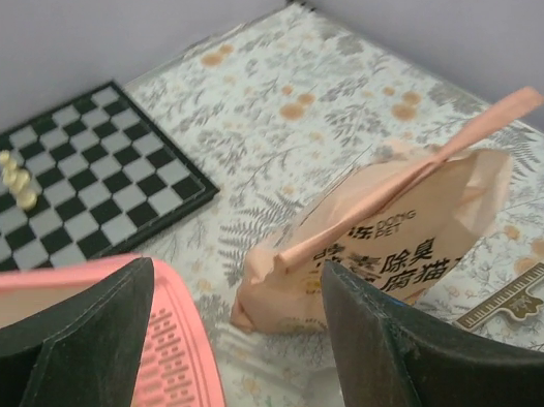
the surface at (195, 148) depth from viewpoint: 25 inches.
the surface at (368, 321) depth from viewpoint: 4 inches.
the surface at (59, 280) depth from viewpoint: 14 inches.
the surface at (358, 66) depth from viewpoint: 30 inches.
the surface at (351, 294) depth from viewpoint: 5 inches.
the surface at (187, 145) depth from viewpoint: 25 inches.
